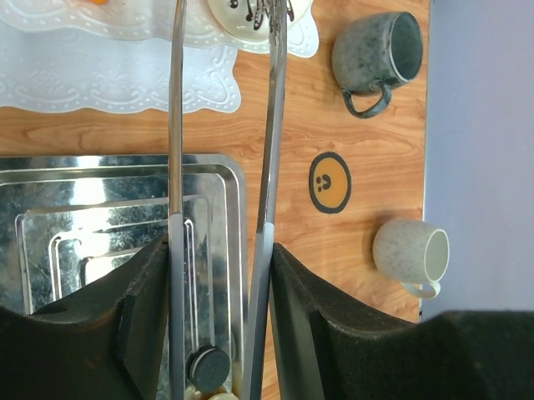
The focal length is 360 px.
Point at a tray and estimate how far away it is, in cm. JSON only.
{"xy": [55, 217], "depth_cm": 28.8}
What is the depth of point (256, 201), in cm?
41.6
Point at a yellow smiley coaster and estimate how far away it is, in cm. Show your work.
Pixel: (329, 175)
Edge pixels: (330, 152), (330, 212)
Size in the image = 212 - 152 = 60 px
True size ≈ 8.3 cm
Depth = focal length * true size / size in the image = 360 * 8.3 / 60 = 49.8 cm
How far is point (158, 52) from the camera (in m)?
0.322
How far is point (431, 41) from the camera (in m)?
0.697
